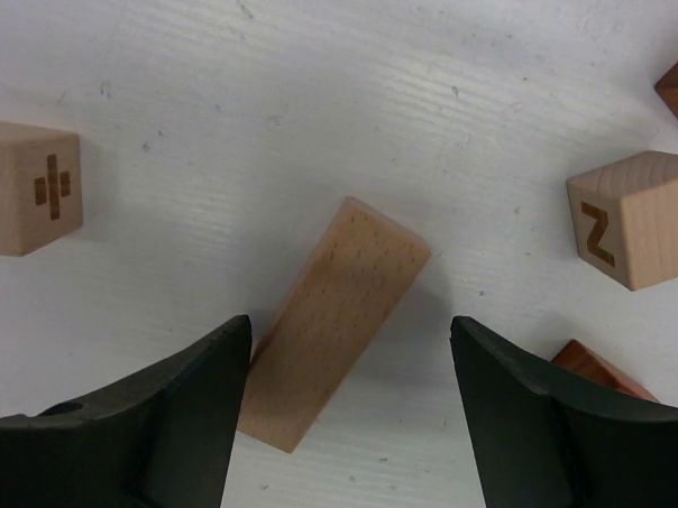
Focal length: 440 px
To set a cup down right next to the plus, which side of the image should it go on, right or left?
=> left
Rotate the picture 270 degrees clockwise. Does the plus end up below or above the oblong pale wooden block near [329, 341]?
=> below
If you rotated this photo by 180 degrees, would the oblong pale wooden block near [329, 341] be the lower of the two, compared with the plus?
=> no
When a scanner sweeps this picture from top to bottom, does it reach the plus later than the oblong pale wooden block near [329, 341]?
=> no
